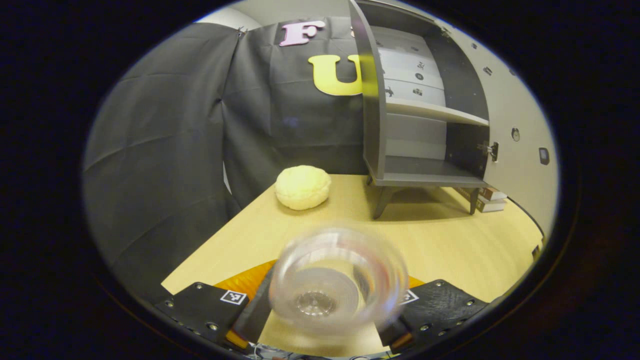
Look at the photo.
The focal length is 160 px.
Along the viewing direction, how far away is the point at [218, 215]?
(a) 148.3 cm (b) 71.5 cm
b

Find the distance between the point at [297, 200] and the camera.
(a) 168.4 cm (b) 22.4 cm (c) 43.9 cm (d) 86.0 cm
c

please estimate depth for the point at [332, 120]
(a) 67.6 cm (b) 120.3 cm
a

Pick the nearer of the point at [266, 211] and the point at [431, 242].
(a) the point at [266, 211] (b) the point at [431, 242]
b

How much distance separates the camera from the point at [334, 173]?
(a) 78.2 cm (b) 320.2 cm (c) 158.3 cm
a

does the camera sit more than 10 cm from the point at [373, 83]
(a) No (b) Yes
b

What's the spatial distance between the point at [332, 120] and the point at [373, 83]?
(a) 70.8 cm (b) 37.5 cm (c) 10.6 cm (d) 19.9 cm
b

